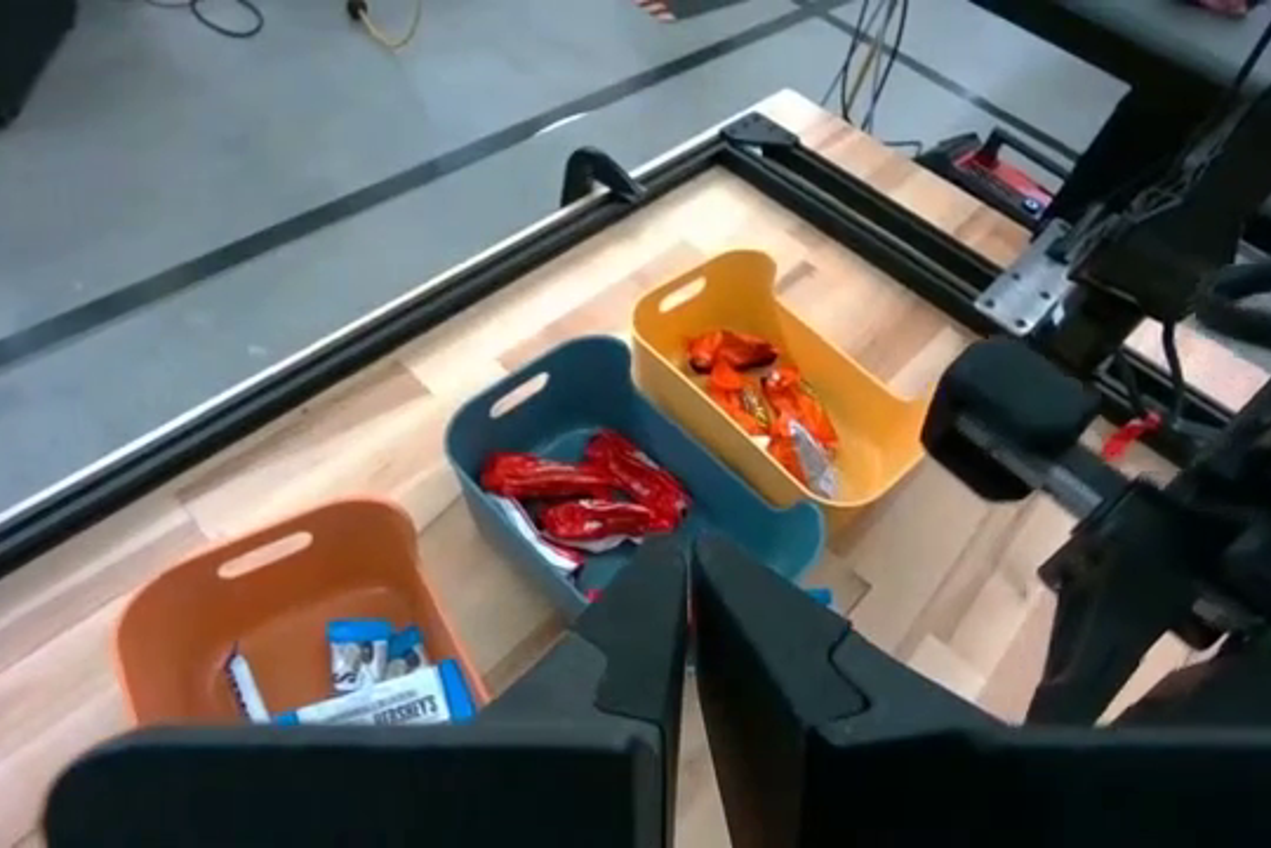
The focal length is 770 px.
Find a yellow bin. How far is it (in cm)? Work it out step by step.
Pixel: (719, 295)
Edge pixels: (663, 285), (889, 488)
Span in the image = √((889 − 663)² + (488 − 285)²) = 304 px
True span ≈ 21.5 cm
Distance = focal length × true span ÷ span in the image = 770 × 21.5 ÷ 304 = 54.5 cm
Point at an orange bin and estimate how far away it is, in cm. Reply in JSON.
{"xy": [321, 568], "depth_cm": 42.3}
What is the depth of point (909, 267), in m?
0.69
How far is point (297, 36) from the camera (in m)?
2.39
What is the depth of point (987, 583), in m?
0.52
